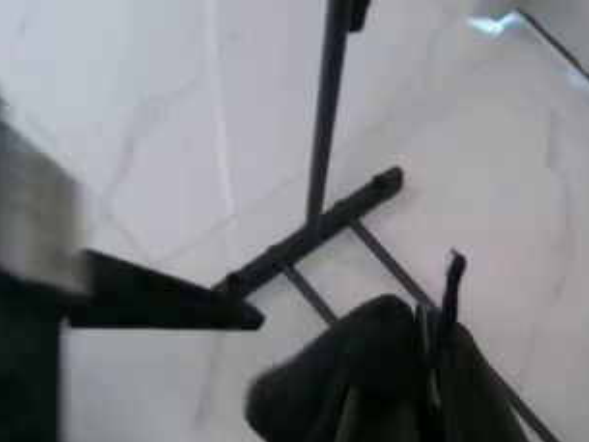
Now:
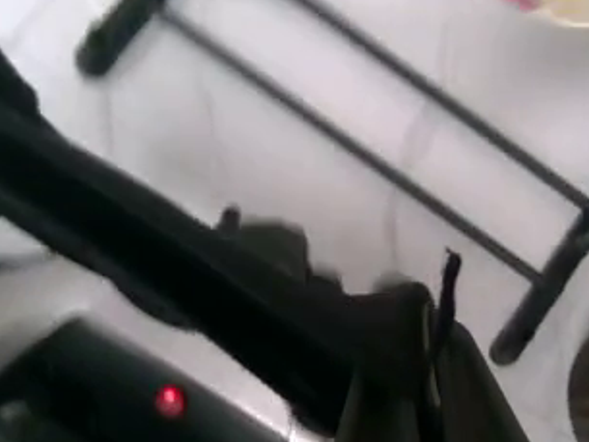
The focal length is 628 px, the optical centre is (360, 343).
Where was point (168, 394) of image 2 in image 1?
out of view
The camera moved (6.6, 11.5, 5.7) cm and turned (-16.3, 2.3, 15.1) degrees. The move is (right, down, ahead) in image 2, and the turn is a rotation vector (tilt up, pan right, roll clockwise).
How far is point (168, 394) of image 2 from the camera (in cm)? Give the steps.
Match in image 1: out of view, so can't triangulate
Depth by eye: about 59.3 cm
